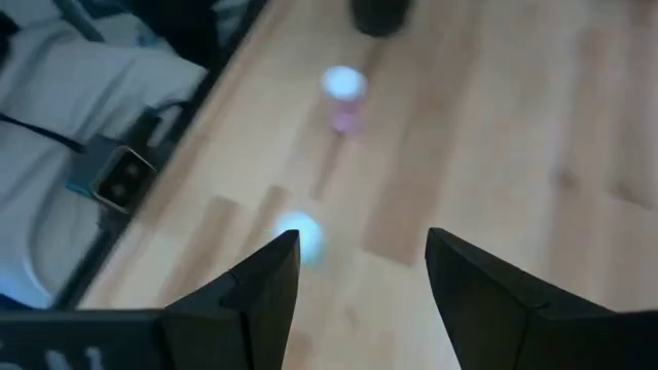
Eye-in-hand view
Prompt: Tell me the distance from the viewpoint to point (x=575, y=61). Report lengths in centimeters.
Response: 32.3 centimeters.

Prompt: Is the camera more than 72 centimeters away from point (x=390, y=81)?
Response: No.

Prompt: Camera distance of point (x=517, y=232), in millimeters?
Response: 263 millimeters.

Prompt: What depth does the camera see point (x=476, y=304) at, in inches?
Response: 3.0 inches.

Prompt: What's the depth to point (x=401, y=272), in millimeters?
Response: 255 millimeters.

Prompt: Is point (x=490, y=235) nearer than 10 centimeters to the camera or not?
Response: No.

